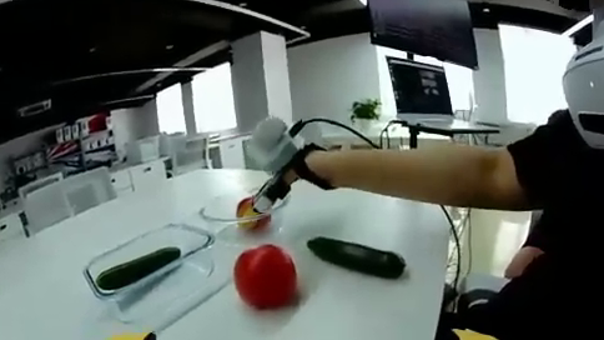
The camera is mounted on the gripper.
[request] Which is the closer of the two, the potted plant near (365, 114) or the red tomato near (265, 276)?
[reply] Looking at the potted plant near (365, 114) and the red tomato near (265, 276), the camera sits closer to the red tomato.
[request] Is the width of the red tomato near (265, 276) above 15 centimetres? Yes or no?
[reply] no
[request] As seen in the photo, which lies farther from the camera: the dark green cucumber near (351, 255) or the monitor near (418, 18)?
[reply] Of the dark green cucumber near (351, 255) and the monitor near (418, 18), the more remote from the camera is the monitor.
